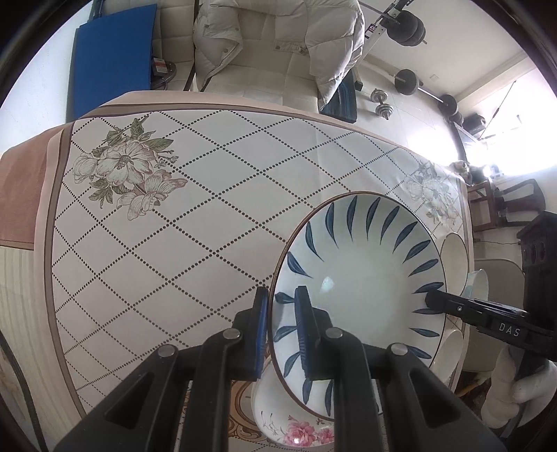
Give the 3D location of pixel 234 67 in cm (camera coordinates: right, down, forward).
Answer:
(-17.0, -62.4, 59.1)

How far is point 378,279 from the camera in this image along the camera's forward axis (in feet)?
0.518

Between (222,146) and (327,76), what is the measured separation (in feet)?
2.027

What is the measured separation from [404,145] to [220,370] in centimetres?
179.6

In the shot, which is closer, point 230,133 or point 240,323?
point 240,323

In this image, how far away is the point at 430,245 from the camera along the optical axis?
160 mm

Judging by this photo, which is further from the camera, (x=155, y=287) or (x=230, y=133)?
(x=230, y=133)

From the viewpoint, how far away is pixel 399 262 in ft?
0.533

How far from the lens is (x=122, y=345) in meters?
0.190

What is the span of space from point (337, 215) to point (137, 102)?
333 millimetres

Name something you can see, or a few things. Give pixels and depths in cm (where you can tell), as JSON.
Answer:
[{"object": "patterned tablecloth", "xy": [174, 243], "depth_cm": 22.6}, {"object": "white jacket", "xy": [291, 30]}]

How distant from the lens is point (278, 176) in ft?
0.876

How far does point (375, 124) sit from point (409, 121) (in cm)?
51.3

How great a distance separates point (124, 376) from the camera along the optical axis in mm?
181

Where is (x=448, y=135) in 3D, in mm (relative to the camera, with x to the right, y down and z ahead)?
(1892, -1141, 1640)

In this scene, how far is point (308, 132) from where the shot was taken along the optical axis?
287 mm

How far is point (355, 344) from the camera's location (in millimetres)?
69

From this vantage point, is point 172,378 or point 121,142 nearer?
point 172,378
